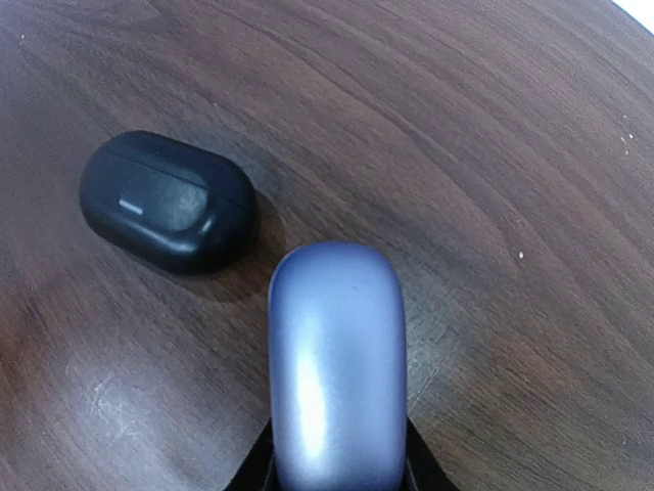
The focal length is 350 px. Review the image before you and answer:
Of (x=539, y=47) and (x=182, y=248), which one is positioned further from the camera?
(x=539, y=47)

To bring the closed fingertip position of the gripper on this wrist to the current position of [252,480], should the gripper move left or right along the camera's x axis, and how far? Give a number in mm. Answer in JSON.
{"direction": "left", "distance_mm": 18}

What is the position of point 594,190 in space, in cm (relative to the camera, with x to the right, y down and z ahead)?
(11.0, -2.2, 11.5)

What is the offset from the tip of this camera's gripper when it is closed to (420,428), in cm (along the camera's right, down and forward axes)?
(2.6, 0.3, 0.3)

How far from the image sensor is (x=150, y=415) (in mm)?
95

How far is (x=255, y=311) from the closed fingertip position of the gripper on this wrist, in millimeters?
44

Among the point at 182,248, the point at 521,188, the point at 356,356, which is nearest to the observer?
the point at 356,356

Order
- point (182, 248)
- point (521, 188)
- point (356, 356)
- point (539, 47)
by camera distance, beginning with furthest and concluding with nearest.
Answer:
point (539, 47), point (521, 188), point (182, 248), point (356, 356)

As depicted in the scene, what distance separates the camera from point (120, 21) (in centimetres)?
14.5

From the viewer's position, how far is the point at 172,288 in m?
0.107

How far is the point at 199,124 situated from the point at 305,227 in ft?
0.198

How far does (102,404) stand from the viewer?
0.096m

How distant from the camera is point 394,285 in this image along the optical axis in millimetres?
71

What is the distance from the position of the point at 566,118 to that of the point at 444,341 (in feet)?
0.375

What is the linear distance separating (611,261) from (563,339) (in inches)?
1.61

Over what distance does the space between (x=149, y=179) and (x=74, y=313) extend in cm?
6.4

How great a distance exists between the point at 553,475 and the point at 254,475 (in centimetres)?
10.5

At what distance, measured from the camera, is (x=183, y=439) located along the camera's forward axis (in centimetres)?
9.4

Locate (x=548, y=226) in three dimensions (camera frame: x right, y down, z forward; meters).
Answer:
(0.080, -0.006, 0.111)

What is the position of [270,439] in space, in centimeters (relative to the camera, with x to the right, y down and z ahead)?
(-1.5, 4.8, 7.4)

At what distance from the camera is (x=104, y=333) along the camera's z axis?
0.336 feet

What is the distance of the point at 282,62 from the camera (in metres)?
0.130

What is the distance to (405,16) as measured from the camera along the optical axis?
138mm

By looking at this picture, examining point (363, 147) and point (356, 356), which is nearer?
point (356, 356)

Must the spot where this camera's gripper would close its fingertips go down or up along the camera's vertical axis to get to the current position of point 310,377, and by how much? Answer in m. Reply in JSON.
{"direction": "up", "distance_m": 0.030}

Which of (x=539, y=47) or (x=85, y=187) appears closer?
(x=85, y=187)

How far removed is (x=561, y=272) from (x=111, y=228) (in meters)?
0.152
